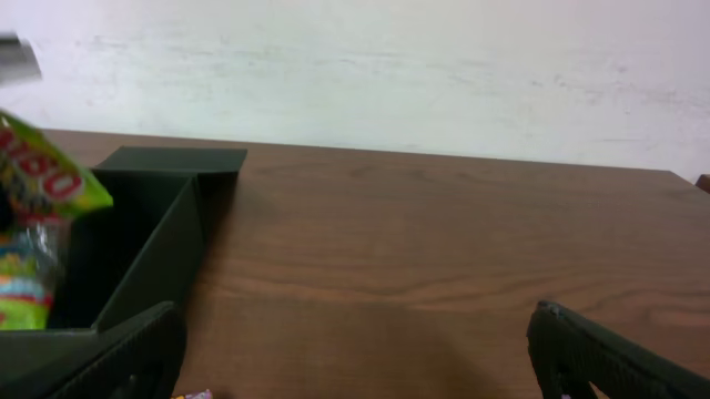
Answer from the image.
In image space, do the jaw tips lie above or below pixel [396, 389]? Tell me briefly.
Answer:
The jaw tips appear above pixel [396, 389] in the photo.
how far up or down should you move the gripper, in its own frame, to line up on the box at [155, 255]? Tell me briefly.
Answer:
You'd move 7.2 cm down.
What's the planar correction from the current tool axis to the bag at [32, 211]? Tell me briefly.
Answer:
Shift 22.8 cm to the left and 4.3 cm down.
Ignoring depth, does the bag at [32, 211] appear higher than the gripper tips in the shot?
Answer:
Yes.
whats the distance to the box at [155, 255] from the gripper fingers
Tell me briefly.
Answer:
Roughly 21.2 cm.
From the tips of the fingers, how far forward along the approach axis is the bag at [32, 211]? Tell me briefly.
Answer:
15.3 cm.
